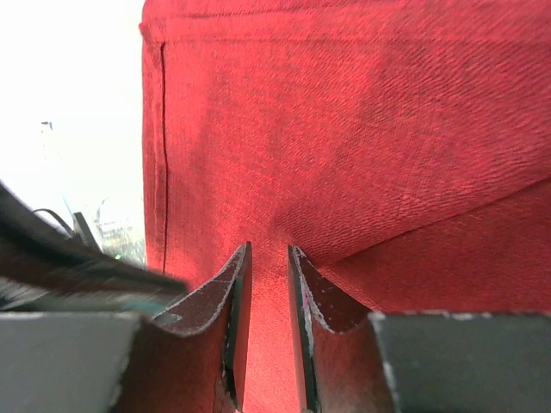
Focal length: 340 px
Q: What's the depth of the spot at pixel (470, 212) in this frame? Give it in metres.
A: Around 0.092 metres.
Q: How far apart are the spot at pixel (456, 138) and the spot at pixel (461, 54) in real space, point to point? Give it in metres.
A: 0.022 metres
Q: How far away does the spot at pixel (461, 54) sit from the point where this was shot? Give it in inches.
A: 3.5 inches, roughly.
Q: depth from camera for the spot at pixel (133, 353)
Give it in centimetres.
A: It's roughly 3.8 centimetres from the lens.
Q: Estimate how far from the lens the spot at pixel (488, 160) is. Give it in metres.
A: Its depth is about 0.085 metres.
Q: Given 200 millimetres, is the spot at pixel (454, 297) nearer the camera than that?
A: Yes
